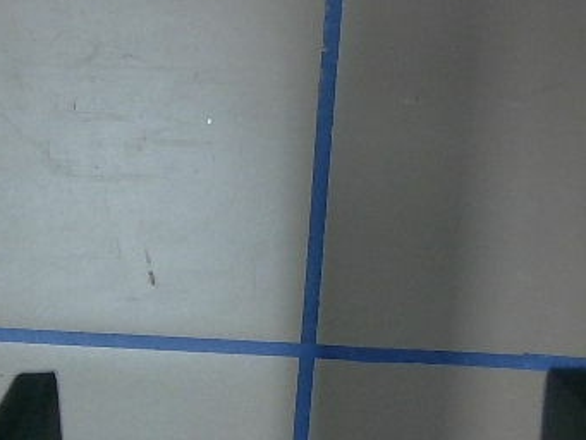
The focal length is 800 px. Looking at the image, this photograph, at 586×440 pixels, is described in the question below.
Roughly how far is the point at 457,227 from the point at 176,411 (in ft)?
0.723

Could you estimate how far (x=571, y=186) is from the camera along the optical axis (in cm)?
50.1

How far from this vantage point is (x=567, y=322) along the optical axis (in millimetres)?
527

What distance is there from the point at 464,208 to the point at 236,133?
0.148m

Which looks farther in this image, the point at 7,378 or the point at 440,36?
the point at 7,378

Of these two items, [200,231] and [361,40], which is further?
[200,231]

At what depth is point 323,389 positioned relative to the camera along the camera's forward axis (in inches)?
21.10

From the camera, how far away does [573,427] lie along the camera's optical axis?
135mm

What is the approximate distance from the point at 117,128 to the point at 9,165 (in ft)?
0.237

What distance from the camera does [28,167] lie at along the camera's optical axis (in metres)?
0.487

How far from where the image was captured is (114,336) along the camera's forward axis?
52.1cm

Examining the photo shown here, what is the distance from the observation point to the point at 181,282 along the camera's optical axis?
512 mm

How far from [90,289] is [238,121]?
0.145m

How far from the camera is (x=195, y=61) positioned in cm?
47.1

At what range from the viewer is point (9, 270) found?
506mm

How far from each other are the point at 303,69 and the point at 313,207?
0.279 feet

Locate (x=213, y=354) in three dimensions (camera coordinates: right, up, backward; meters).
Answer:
(-0.052, -0.088, -0.527)

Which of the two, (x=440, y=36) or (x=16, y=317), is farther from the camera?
(x=16, y=317)

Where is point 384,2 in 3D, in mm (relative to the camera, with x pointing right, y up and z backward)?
(53, 126, -465)

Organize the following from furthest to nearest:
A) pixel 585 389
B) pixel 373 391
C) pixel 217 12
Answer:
1. pixel 373 391
2. pixel 217 12
3. pixel 585 389

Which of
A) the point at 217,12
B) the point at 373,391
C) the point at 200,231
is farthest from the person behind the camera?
the point at 373,391

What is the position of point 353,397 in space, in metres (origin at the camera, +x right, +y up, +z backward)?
(0.039, -0.117, -0.539)

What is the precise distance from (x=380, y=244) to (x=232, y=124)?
119mm
